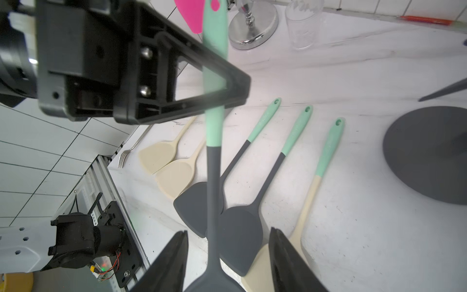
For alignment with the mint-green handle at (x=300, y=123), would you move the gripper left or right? right
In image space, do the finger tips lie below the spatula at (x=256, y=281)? no
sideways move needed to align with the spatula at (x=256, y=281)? 4.6 cm right
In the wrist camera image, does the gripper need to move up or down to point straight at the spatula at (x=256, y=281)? down
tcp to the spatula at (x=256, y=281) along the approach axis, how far 7.9 cm
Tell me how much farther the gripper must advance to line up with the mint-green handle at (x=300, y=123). 25.6 cm
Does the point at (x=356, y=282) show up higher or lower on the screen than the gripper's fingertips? lower
